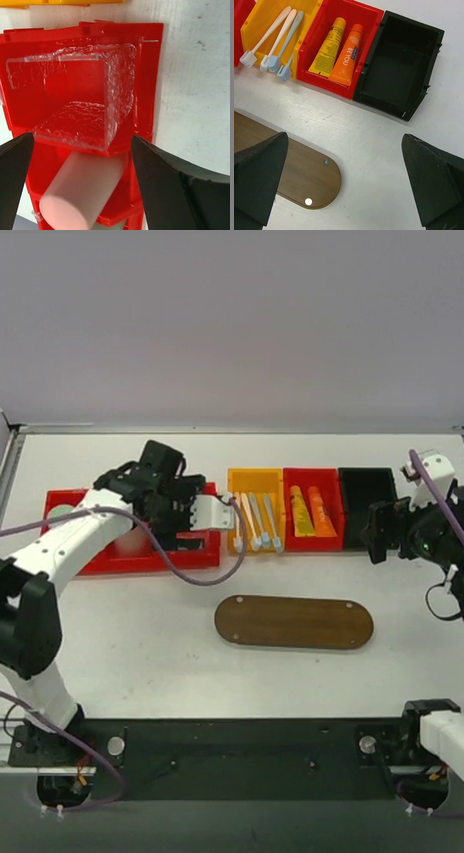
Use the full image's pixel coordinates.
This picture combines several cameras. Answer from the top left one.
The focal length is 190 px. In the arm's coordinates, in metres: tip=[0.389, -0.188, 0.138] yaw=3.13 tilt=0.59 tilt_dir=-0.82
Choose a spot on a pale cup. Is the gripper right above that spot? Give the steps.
Pale cup: at (79, 192)
Going straight down, the gripper lands at: (124, 92)
Offset right in the image ≈ -0.006 m
Offset up in the image ≈ -0.067 m
Image right, in the arm's axes = (cos(yaw), sin(yaw)) = (cos(3.13), sin(3.13)) = (-1.000, 0.012)
Image up, in the arm's axes = (-sin(yaw), cos(yaw)) = (-0.012, -1.000)
Move = offset right × image right + offset up × image up = -0.006 × (-1.000, 0.012) + (-0.067) × (-0.012, -1.000) = (0.007, 0.067) m
Target = tip + move = (0.389, -0.188) + (0.007, 0.067) = (0.396, -0.121) m
Distance to move = √(0.007² + 0.067²) = 0.067 m
Lined up (within 0.02 m)? 0.067 ≥ 0.02, so no
